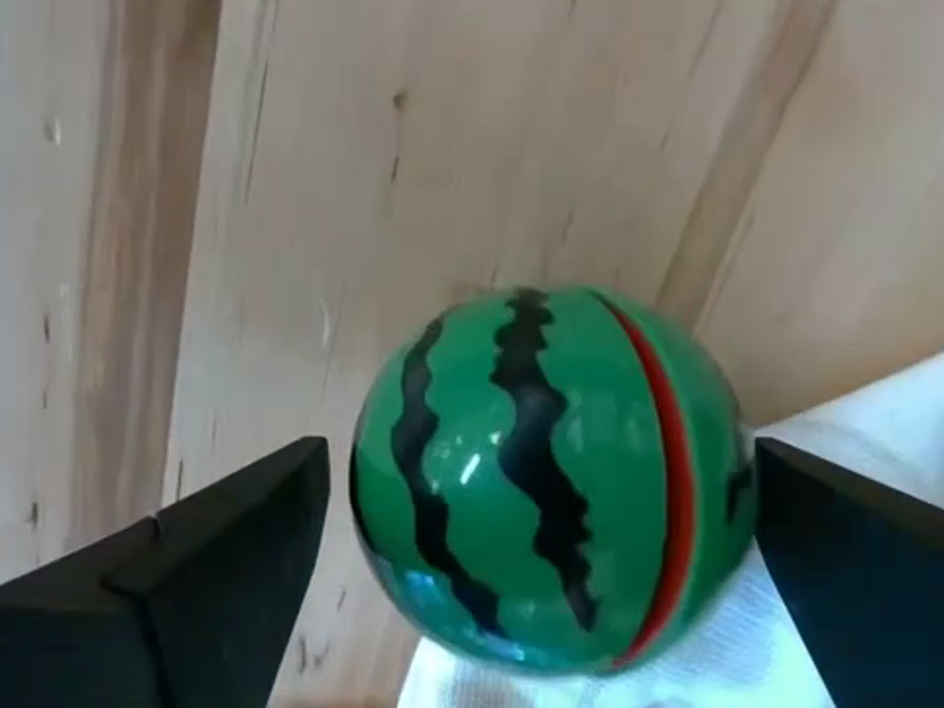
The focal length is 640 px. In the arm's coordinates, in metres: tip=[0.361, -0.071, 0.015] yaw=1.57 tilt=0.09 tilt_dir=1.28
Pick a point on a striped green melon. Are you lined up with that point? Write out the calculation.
Striped green melon: pixel (547, 482)
Spot straight below the gripper: (551, 470)
Error right in the image ≈ -0.005 m
Error up in the image ≈ 0.015 m
Image right, in the arm's axes = (cos(yaw), sin(yaw)) = (cos(1.57), sin(1.57)) = (0.001, 1.000)
Image up, in the arm's axes = (-sin(yaw), cos(yaw)) = (-1.000, 0.001)
Move = error right · image right + error up · image up = -0.005 · (0.001, 1.000) + 0.015 · (-1.000, 0.001) = (-0.015, -0.005) m
New position = tip + move = (0.361, -0.071) + (-0.015, -0.005) = (0.346, -0.076) m
Distance to move = √((-0.015)² + (-0.005)²) = 0.016 m
Lined up (within 0.02 m)? 0.016 < 0.02, so yes
